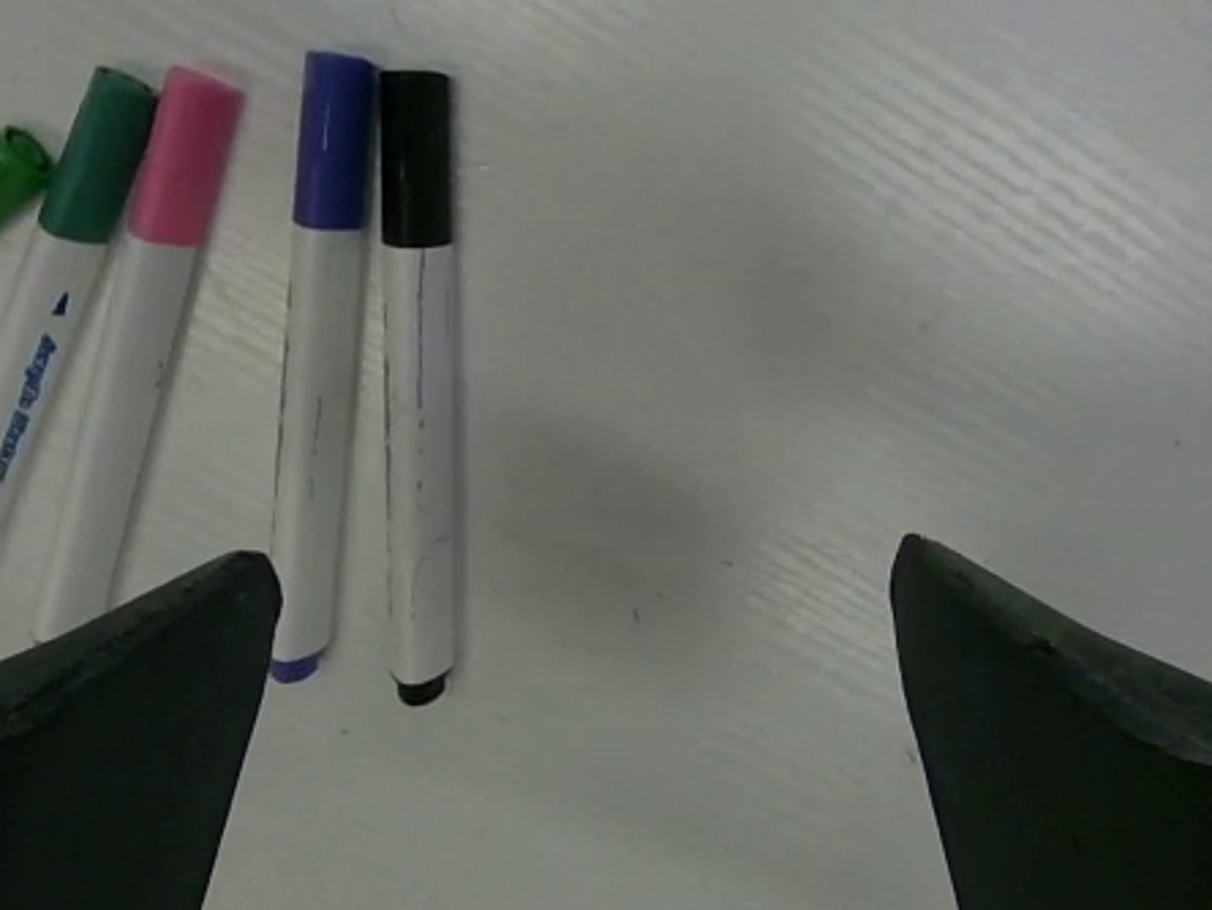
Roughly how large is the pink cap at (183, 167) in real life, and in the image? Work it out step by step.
Actual size: about 3.1 cm
Endpoints: (162, 245), (209, 76)
Size in the image = sqrt((209 - 162)^2 + (245 - 76)^2) = 175 px
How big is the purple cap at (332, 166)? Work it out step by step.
Actual size: about 3.0 cm
Endpoints: (328, 230), (341, 56)
Size in the image = sqrt((341 - 328)^2 + (230 - 56)^2) = 174 px
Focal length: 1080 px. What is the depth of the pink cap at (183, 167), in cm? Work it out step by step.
Depth = focal length * actual size / size in the image = 1080 * 3.1 / 175 = 19.1 cm
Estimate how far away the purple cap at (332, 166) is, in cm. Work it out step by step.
Depth = focal length * actual size / size in the image = 1080 * 3.0 / 174 = 18.6 cm
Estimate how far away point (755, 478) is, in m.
0.21
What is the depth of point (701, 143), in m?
0.19
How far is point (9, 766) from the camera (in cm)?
8.5
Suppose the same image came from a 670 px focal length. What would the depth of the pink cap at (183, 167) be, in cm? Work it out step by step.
Depth = focal length * actual size / size in the image = 670 * 3.1 / 175 = 11.9 cm
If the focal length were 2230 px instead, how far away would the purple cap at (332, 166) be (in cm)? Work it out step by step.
Depth = focal length * actual size / size in the image = 2230 * 3.0 / 174 = 38.4 cm
